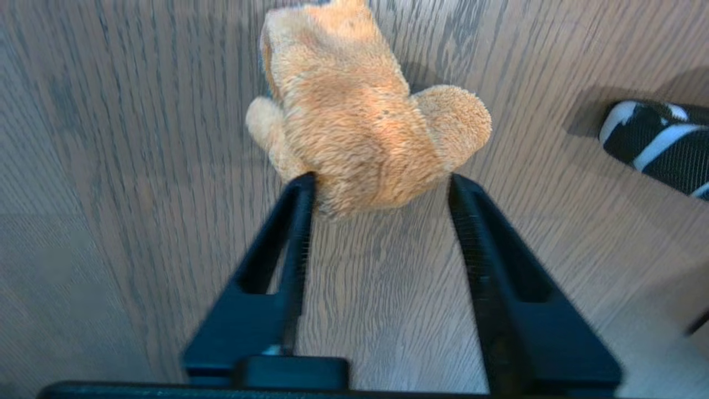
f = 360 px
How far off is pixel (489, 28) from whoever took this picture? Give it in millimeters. 200
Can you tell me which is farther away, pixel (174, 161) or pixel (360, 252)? pixel (360, 252)
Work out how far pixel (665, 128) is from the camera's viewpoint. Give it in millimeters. 187
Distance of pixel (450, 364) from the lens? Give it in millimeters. 398
